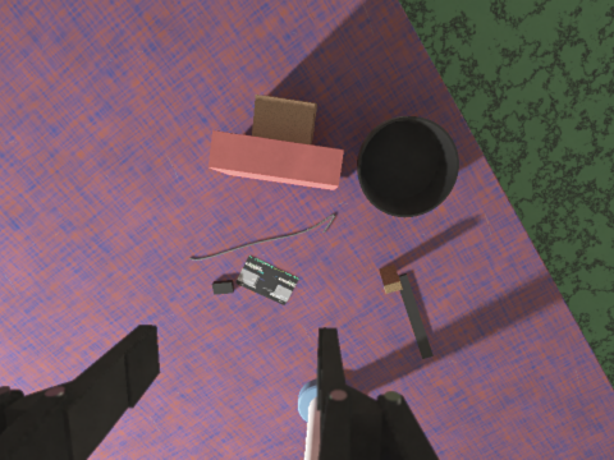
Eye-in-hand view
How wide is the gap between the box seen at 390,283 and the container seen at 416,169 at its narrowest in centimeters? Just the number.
9.6
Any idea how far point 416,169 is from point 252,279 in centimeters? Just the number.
30.0
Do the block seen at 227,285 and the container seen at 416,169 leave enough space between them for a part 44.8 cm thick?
no
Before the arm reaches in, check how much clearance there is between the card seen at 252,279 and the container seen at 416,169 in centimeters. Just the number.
17.6
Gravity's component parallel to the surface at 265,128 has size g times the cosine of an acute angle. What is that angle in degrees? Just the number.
90
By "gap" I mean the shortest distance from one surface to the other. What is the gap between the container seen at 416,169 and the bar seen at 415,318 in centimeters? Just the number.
11.6
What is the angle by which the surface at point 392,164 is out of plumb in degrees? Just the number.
90
